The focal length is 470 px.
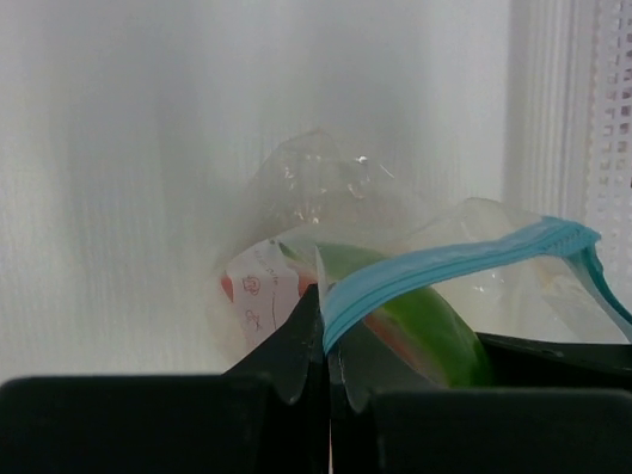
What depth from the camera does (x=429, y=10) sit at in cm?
24.7

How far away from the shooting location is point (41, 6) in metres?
0.177

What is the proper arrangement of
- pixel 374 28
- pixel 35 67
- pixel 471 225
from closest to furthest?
pixel 35 67
pixel 374 28
pixel 471 225

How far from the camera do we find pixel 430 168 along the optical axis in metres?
0.261

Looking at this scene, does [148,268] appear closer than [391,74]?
Yes

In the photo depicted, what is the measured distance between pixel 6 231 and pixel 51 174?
0.091 feet

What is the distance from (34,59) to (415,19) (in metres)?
0.179

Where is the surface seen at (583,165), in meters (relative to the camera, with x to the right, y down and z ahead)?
(0.181, -0.049, 0.311)

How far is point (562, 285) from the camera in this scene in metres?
0.306

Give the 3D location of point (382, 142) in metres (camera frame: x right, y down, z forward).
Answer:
(0.035, -0.050, 0.246)

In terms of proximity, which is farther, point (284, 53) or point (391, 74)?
point (391, 74)

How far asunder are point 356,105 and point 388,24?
46 millimetres

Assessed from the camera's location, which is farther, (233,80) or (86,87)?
(233,80)

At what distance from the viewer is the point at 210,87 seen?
0.678 ft

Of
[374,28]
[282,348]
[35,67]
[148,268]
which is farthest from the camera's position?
[374,28]

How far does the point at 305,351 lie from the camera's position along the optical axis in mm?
94

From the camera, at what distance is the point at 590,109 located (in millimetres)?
305

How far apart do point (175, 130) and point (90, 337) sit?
9.6 cm

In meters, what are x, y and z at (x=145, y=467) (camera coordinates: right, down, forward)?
(-0.011, 0.015, 0.031)

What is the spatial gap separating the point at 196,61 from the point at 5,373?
151mm

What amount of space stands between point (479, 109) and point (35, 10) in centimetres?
22.2

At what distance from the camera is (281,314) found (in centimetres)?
19.6

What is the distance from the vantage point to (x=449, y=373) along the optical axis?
6.08 inches
